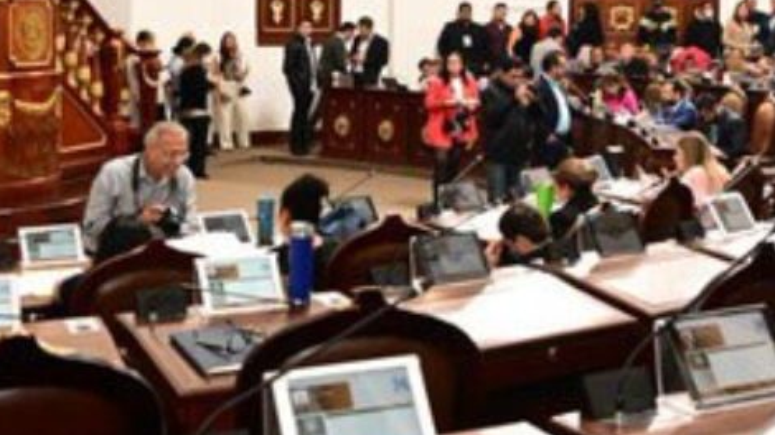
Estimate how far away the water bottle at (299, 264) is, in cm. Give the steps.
Edge pixels: (301, 221), (299, 308)
Real size ≈ 23.7 cm
Size in pixels = √((301 − 299)² + (308 − 221)²) = 87 px
Focal length ≈ 1460 px
Distance = focal length × real size / size in pixels = 1460 × 23.7 / 87 = 397.7 cm
